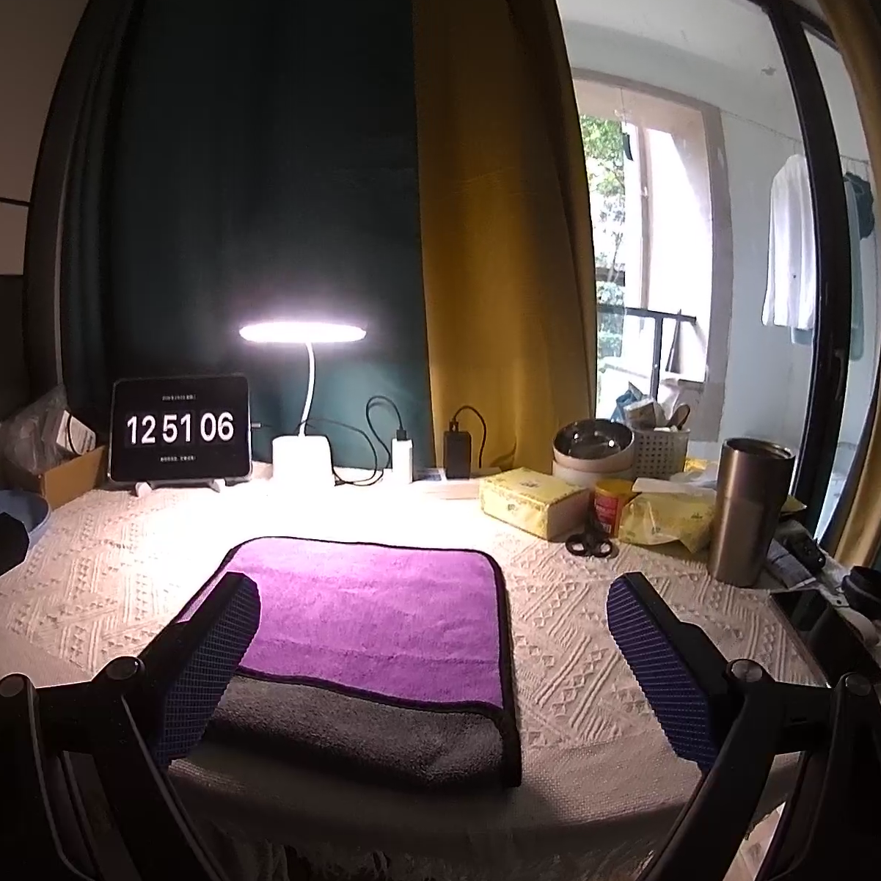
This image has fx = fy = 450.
### In a mirrored copy of this image, which would be further right, the metal tumbler seen at (753, 467) or the desk lamp seen at (301, 458)?
the desk lamp

### To push the desk lamp seen at (301, 458) toward the metal tumbler seen at (753, 467), should I put my hand on the left or right side of the desk lamp seen at (301, 458), as seen from the camera?
left

### To stretch a string straight from the camera to one object, which needs the longer string, the metal tumbler seen at (753, 467) or the desk lamp seen at (301, 458)?
the desk lamp

